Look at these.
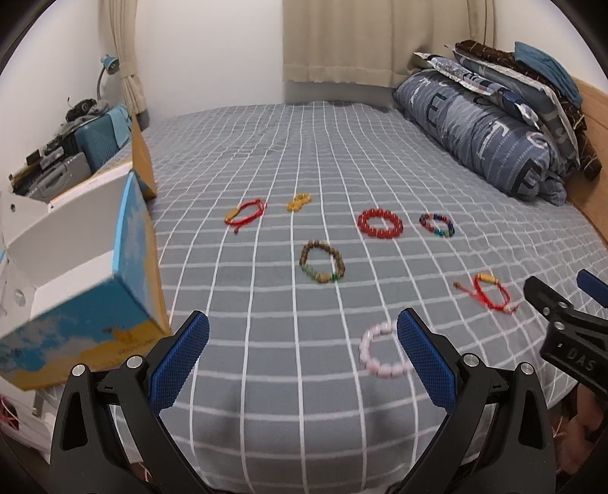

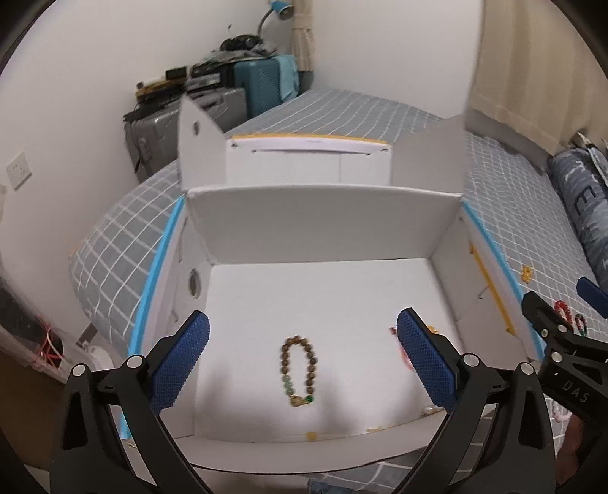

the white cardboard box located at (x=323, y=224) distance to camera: 0.268m
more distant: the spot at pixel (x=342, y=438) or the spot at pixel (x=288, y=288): The spot at pixel (x=288, y=288)
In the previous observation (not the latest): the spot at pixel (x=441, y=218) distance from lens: 0.368m
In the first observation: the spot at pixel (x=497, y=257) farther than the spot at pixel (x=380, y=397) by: 0.127m
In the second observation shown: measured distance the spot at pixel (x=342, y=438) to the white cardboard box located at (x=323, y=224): 0.236m
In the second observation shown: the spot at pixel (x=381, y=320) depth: 0.262m
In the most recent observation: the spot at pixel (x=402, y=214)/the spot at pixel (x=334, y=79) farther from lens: The spot at pixel (x=334, y=79)
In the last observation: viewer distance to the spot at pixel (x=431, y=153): 0.308m
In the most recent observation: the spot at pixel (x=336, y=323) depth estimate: 0.259m
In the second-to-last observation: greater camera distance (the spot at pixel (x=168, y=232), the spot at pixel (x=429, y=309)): The spot at pixel (x=168, y=232)
